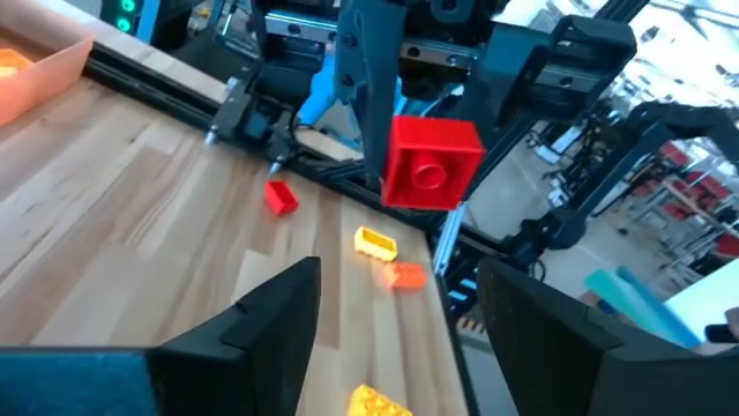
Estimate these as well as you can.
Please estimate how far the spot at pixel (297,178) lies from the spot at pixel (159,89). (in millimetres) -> It comes to 247 millimetres.
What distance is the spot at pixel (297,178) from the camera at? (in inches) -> It's about 25 inches away.
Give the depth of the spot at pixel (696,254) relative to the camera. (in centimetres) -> Looks like 391 centimetres.
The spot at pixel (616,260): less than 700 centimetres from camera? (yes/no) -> Yes.
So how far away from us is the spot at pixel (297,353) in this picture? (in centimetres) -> Approximately 8 centimetres.
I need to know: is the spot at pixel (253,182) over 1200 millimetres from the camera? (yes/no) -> No.
